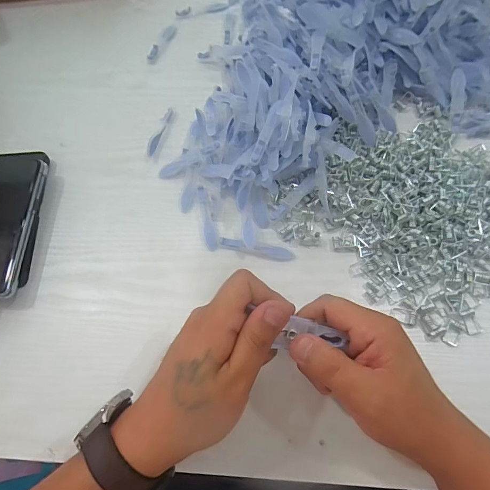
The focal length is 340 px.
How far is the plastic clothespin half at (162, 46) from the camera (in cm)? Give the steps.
Edge pixels: (175, 26), (147, 62)
Real size ≈ 6.5 cm
Size in the image = √((175 - 147)² + (62 - 26)²) = 46 px
Distance from the camera = focal length × real size / size in the image = 340 × 6.5 / 46 = 48.0 cm
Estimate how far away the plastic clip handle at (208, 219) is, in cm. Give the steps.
Edge pixels: (199, 187), (214, 250)
Real size ≈ 7.0 cm
Size in the image = √((214 - 199)² + (250 - 187)²) = 65 px
Distance from the camera = focal length × real size / size in the image = 340 × 7.0 / 65 = 36.6 cm
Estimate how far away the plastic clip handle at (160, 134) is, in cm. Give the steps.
Edge pixels: (171, 108), (148, 156)
Real size ≈ 6.5 cm
Size in the image = √((171 - 148)² + (156 - 108)²) = 53 px
Distance from the camera = focal length × real size / size in the image = 340 × 6.5 / 53 = 41.7 cm
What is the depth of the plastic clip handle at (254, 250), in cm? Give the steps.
Edge pixels: (219, 241), (294, 256)
Real size ≈ 7.8 cm
Size in the image = √((294 - 219)² + (256 - 241)²) = 76 px
Distance from the camera = focal length × real size / size in the image = 340 × 7.8 / 76 = 34.9 cm
